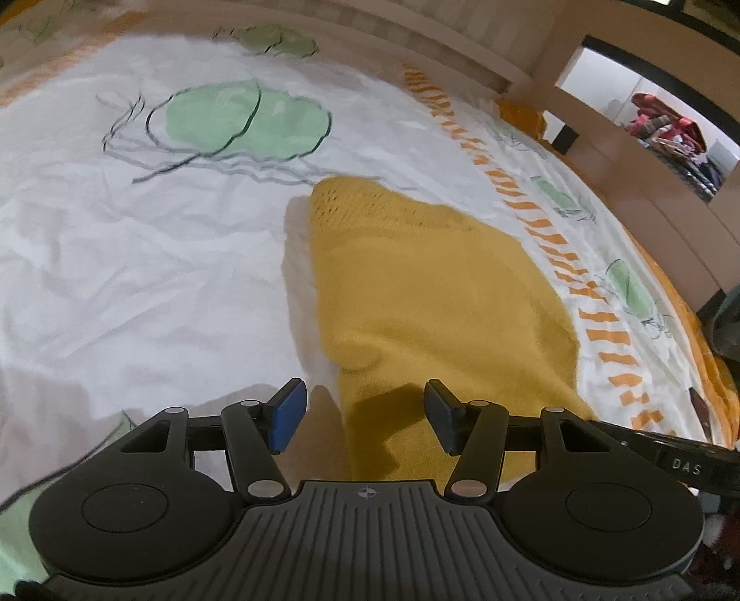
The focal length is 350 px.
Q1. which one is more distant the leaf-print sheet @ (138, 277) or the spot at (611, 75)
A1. Depth comparison of the leaf-print sheet @ (138, 277) and the spot at (611, 75): the farther is the spot at (611, 75).

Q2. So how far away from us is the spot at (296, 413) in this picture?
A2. Seen from the camera, the spot at (296, 413) lies at a depth of 11.6 cm.

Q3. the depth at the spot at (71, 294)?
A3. The camera is separated from the spot at (71, 294) by 14.6 cm.

